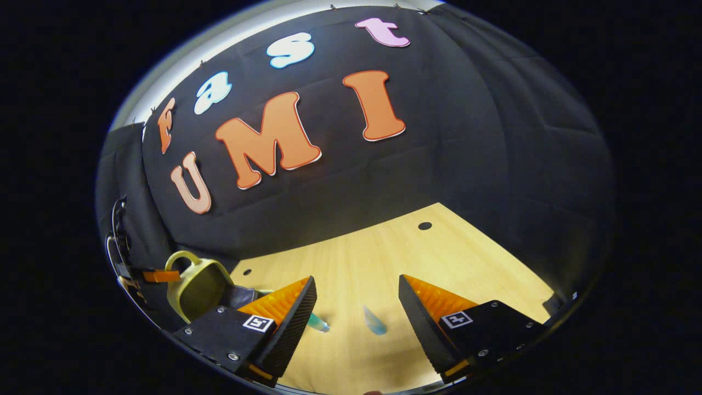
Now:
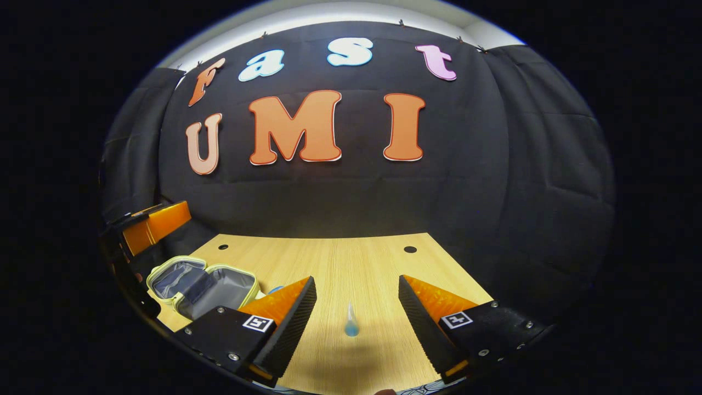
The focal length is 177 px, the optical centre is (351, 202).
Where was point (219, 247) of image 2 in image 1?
[244, 273]
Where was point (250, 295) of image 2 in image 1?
hidden
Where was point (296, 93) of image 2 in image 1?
[254, 107]
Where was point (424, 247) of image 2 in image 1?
[439, 220]
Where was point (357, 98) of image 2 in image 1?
[315, 91]
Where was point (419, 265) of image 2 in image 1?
[437, 242]
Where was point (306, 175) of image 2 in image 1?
[295, 183]
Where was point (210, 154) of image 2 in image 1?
[201, 192]
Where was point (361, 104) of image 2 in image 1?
[322, 96]
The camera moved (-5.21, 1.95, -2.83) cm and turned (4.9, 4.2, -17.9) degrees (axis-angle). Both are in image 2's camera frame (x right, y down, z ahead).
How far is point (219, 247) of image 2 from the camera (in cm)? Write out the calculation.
Same point in image 1: (244, 273)
Lens distortion: too large to triangulate
Depth by eye ~ 64.7 cm
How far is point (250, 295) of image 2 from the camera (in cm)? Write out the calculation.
Same point in image 1: hidden, so can't triangulate
Depth by eye ~ 33.3 cm
